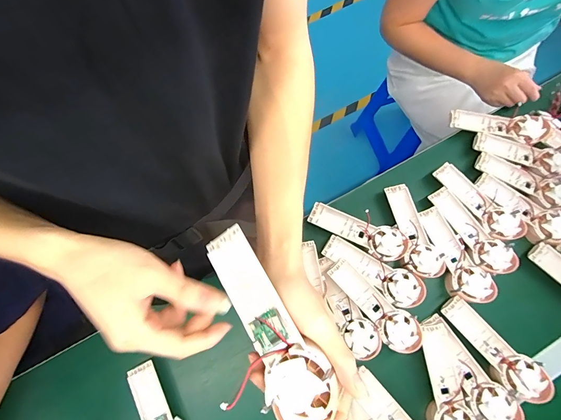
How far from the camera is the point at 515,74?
2.180 feet

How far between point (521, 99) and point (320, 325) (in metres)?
0.682

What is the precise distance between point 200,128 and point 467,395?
55.9cm

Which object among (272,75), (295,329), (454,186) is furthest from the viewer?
(454,186)

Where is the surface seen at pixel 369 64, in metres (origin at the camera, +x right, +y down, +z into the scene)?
(0.341, -0.562, 1.255)

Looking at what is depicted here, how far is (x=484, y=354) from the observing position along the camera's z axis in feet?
1.785

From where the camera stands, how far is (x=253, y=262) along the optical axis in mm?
290

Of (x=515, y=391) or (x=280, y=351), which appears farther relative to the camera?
(x=515, y=391)

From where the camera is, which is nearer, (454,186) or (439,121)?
(454,186)

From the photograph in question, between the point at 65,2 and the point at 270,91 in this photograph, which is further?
the point at 270,91

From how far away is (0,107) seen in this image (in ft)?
0.562

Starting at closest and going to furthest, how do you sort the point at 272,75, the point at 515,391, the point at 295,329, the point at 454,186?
1. the point at 295,329
2. the point at 272,75
3. the point at 515,391
4. the point at 454,186

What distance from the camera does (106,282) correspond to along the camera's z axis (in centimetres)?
23.7

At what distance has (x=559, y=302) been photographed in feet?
1.933

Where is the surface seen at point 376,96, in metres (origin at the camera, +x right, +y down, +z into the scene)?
(0.394, -0.469, 1.344)

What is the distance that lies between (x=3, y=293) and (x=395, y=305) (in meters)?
0.622

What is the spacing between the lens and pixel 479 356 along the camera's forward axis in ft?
1.764

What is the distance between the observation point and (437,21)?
2.610 ft

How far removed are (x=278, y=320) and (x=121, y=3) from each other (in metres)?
0.244

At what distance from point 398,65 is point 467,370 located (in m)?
0.804

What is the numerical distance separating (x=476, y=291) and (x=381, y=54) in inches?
37.98

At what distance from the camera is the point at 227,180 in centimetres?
34.7

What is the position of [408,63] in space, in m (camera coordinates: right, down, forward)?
(0.359, -0.416, 0.922)
